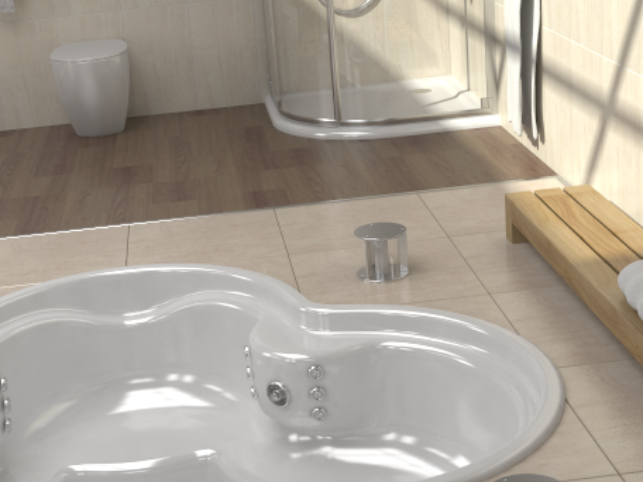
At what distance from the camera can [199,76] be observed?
19.2 ft

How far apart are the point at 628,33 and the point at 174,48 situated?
2.71 metres

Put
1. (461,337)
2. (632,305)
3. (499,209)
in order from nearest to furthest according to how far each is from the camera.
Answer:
1. (632,305)
2. (461,337)
3. (499,209)

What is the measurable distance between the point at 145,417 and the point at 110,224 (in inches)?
32.4

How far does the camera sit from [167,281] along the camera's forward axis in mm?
3766

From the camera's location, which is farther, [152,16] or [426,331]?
[152,16]

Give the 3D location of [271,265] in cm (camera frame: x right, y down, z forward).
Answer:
(-15, 7, 376)

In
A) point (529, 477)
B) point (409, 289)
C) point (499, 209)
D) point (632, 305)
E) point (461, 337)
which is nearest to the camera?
point (529, 477)

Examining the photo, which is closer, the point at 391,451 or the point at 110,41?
the point at 391,451

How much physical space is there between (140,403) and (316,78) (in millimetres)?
1877

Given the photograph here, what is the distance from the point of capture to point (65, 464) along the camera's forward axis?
3493mm

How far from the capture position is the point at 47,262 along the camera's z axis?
394 cm

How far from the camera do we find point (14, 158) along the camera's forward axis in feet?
17.3

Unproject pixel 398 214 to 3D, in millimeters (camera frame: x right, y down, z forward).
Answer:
(252, -86, 4132)

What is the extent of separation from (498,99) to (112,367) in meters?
2.15

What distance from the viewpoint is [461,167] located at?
15.1 ft

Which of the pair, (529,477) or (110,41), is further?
(110,41)

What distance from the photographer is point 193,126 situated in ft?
18.3

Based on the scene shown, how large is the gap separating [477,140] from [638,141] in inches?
54.7

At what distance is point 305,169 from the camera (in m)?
4.75

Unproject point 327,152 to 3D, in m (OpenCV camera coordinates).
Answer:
(0.02, -0.35, 4.96)

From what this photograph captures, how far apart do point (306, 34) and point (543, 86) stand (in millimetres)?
1101

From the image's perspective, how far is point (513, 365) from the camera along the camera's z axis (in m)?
3.06
